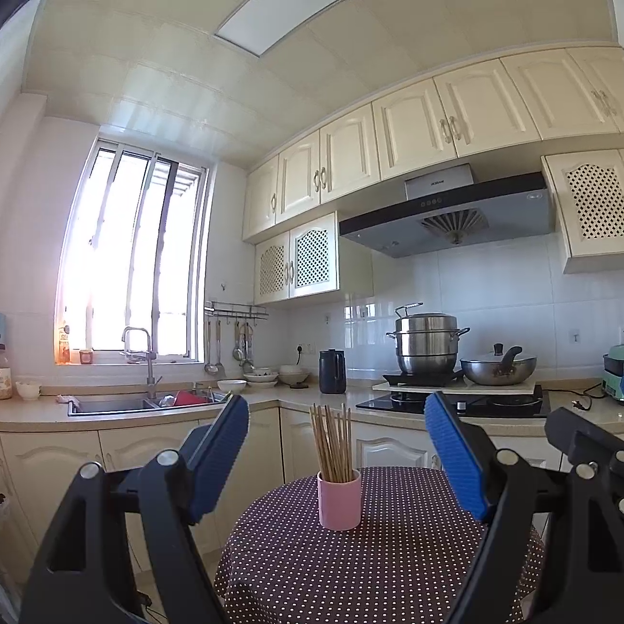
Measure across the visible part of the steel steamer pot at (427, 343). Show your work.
Actual span ≈ 26.3 cm
Opposite edges: (411, 375), (435, 312)
Span in pixels = √((435 - 411)² + (375 - 312)²) = 67 px
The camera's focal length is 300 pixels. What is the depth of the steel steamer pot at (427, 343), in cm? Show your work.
Distance from the camera = focal length × actual span / span in pixels = 300 × 26.3 / 67 = 117.8 cm
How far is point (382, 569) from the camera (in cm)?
31.7
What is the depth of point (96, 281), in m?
1.195
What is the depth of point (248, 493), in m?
1.121
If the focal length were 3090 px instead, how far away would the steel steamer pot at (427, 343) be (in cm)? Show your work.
Distance from the camera = focal length × actual span / span in pixels = 3090 × 26.3 / 67 = 1212.9 cm
